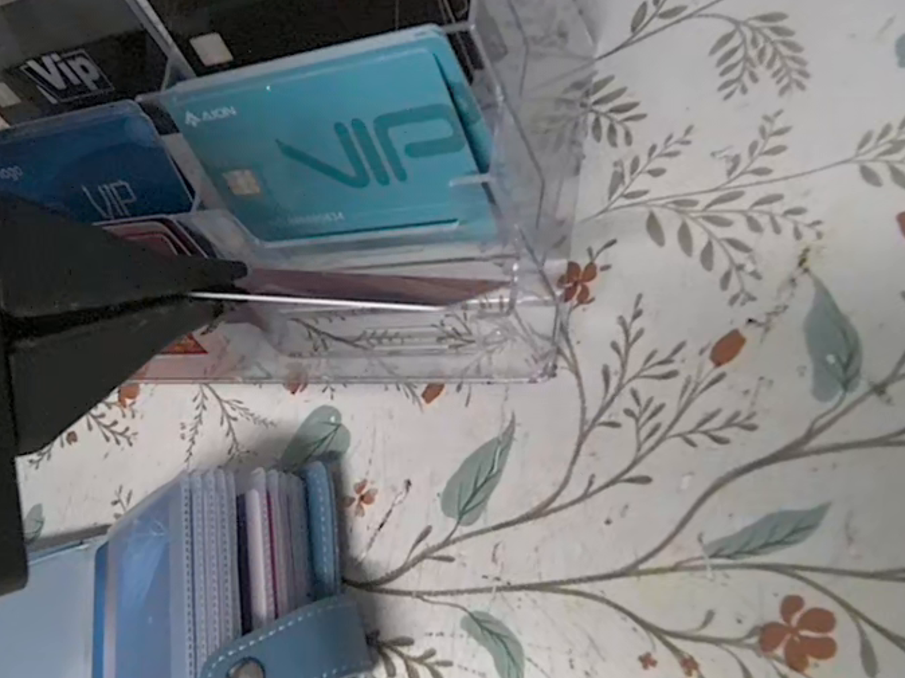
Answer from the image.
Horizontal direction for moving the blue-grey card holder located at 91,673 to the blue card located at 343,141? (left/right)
right
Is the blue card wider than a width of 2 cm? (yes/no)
yes
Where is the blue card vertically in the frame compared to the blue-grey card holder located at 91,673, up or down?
up
